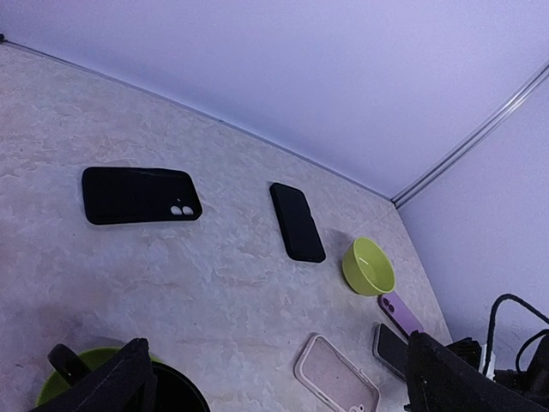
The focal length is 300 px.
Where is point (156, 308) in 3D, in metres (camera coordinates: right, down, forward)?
(-0.121, 0.103, 0.279)

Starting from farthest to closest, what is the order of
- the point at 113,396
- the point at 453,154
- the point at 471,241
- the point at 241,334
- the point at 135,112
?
the point at 453,154
the point at 471,241
the point at 135,112
the point at 241,334
the point at 113,396

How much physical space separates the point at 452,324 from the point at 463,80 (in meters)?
0.660

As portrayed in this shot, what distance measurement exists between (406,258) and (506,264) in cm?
29.3

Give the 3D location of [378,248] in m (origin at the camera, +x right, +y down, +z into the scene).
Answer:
(0.193, 0.079, 0.541)

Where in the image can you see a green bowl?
[369, 266]

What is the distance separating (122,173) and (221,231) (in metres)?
0.151

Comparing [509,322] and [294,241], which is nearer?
[294,241]

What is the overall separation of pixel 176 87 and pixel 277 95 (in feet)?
0.660

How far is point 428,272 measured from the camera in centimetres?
82.5

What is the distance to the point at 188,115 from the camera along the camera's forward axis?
20.26 inches

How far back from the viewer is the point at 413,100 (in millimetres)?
653

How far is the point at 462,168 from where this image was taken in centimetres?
81.1

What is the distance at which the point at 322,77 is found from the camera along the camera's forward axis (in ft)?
1.869

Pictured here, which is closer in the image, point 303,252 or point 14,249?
point 14,249

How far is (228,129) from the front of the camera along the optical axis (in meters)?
0.569

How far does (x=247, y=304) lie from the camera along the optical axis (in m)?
0.355

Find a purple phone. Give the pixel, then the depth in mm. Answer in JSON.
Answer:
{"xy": [399, 313], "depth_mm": 538}

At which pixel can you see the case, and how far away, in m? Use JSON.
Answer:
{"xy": [336, 376], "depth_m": 0.361}

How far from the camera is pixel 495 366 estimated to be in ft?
1.862
